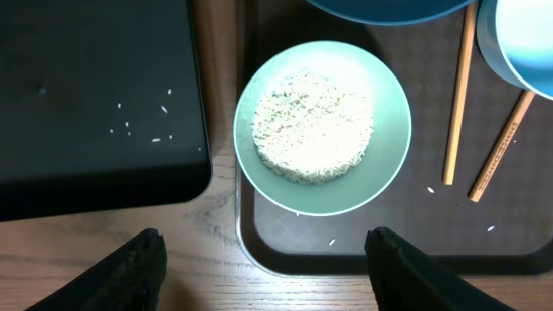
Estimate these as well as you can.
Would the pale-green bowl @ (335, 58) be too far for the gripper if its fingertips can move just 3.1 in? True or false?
True.
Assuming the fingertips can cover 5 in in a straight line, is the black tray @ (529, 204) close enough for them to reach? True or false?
False.
